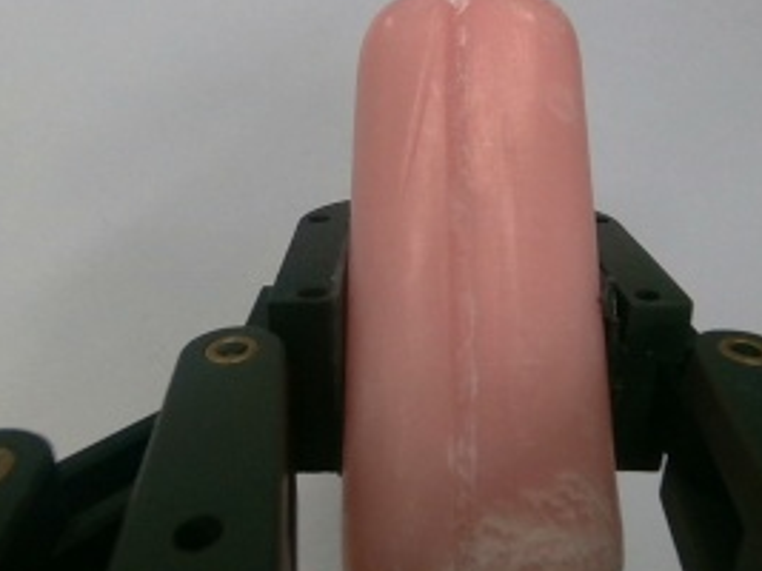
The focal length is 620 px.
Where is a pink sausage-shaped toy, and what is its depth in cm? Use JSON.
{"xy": [478, 463], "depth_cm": 6.8}
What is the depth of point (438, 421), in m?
0.071
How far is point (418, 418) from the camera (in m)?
0.072
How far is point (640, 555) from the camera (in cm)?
16.8
